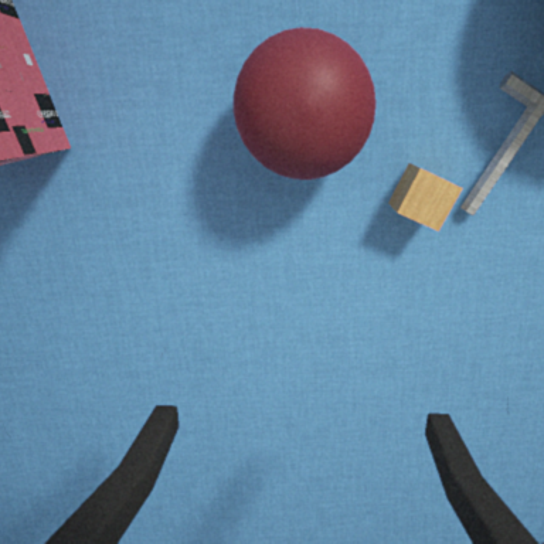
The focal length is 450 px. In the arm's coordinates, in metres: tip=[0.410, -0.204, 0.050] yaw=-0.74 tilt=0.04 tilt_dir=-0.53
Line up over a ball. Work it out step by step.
Ball: at (305, 104)
Where the gripper would land: (299, 297)
Error right in the picture ≈ -0.001 m
Error up in the picture ≈ 0.113 m
Picture right, in the arm's axes = (cos(yaw), sin(yaw)) = (cos(-0.74), sin(-0.74)) = (0.738, -0.674)
Picture up, in the arm's axes = (-sin(yaw), cos(yaw)) = (0.674, 0.738)
Move = error right · picture right + error up · picture up = -0.001 · (0.738, -0.674) + 0.113 · (0.674, 0.738) = (0.075, 0.084) m
Target = tip + move = (0.410, -0.204) + (0.075, 0.084) = (0.485, -0.120) m
Distance to move = √(0.075² + 0.084²) = 0.113 m
Lined up already (within 0.02 m)? 0.113 ≥ 0.02, so no
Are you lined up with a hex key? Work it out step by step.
Hex key: at (514, 139)
Where the gripper would land: (299, 297)
Error right in the picture ≈ 0.115 m
Error up in the picture ≈ 0.100 m
Picture right, in the arm's axes = (cos(yaw), sin(yaw)) = (cos(-0.74), sin(-0.74)) = (0.738, -0.674)
Picture up, in the arm's axes = (-sin(yaw), cos(yaw)) = (0.674, 0.738)
Move = error right · picture right + error up · picture up = 0.115 · (0.738, -0.674) + 0.100 · (0.674, 0.738) = (0.152, -0.004) m
Target = tip + move = (0.410, -0.204) + (0.152, -0.004) = (0.562, -0.208) m
Distance to move = √(0.152² + (-0.004)²) = 0.152 m
Lined up (within 0.02 m)? 0.152 ≥ 0.02, so no
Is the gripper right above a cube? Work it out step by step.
Cube: at (424, 197)
Where the gripper would land: (299, 297)
Error right in the picture ≈ 0.064 m
Error up in the picture ≈ 0.069 m
Picture right, in the arm's axes = (cos(yaw), sin(yaw)) = (cos(-0.74), sin(-0.74)) = (0.738, -0.674)
Picture up, in the arm's axes = (-sin(yaw), cos(yaw)) = (0.674, 0.738)
Move = error right · picture right + error up · picture up = 0.064 · (0.738, -0.674) + 0.069 · (0.674, 0.738) = (0.094, 0.008) m
Target = tip + move = (0.410, -0.204) + (0.094, 0.008) = (0.504, -0.196) m
Distance to move = √(0.094² + 0.008²) = 0.094 m
Lined up (within 0.02 m)? 0.094 ≥ 0.02, so no
